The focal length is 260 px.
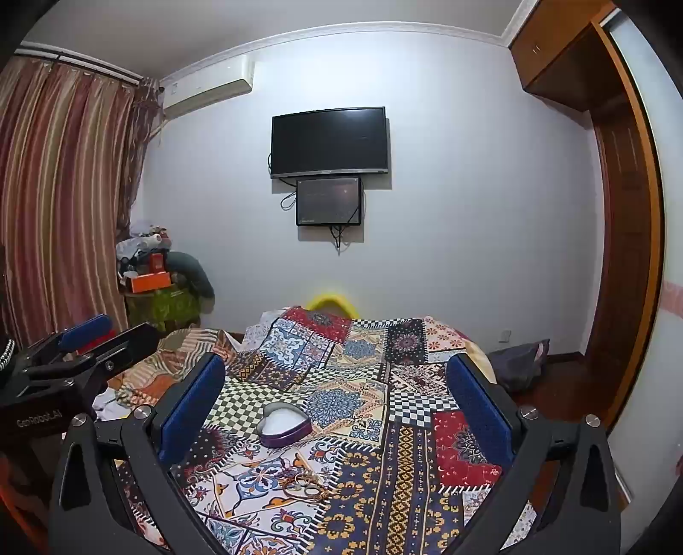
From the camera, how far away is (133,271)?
1454 mm

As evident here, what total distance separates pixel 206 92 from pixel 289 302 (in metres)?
1.739

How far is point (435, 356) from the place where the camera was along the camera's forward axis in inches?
30.42

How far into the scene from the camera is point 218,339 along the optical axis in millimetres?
1173

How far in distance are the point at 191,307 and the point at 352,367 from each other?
1.494 meters

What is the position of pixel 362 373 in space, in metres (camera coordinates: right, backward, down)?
(0.076, -0.632, 0.229)

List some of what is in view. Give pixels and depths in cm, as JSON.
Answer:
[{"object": "dark bag", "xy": [519, 363], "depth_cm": 126.5}]

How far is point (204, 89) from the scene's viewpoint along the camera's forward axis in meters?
1.437

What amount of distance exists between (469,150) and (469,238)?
56.0 cm

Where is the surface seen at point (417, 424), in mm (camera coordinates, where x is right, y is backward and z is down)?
(160, -426, 267)

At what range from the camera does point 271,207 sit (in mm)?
1655

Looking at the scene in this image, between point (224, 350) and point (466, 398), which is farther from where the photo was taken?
point (224, 350)

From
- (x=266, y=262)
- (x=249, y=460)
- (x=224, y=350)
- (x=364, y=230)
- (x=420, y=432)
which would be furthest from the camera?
(x=266, y=262)

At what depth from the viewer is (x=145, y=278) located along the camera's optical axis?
137.3 centimetres

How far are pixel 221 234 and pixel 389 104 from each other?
4.753 ft

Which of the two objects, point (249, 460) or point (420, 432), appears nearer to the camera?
point (249, 460)

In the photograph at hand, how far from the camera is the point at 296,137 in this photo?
1.462 metres

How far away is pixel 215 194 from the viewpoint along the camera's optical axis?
1.710m
